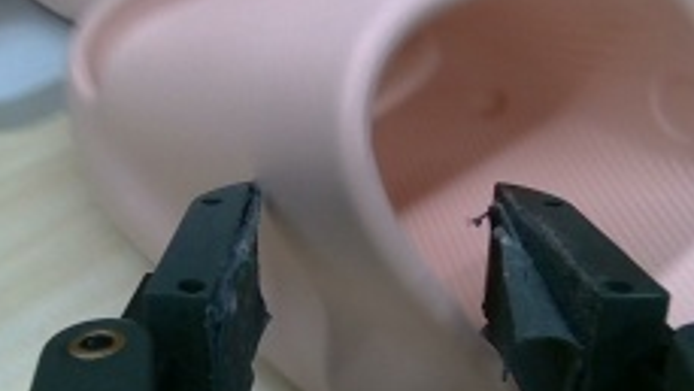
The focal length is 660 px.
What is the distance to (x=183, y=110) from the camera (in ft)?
0.41

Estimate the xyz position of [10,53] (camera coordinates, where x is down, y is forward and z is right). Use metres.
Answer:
(-0.048, 0.218, -0.114)

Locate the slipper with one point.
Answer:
(525, 128)

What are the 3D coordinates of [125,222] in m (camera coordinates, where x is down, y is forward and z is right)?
(0.007, 0.163, -0.056)

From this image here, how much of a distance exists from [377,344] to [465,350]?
0.01 meters

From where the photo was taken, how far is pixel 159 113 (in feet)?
0.44

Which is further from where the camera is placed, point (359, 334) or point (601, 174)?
point (601, 174)

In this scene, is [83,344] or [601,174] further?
[601,174]

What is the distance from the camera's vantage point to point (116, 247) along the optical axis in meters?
0.17

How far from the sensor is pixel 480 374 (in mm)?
87

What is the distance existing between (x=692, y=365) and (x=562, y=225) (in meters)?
0.03

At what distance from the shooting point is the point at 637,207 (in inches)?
6.08

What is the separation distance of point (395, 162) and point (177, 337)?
4.27 inches

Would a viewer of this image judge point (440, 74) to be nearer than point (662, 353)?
No

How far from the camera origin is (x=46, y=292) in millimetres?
161

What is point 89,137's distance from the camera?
0.547ft

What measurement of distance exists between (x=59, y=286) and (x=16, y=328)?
14mm

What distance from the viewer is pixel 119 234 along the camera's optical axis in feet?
0.57
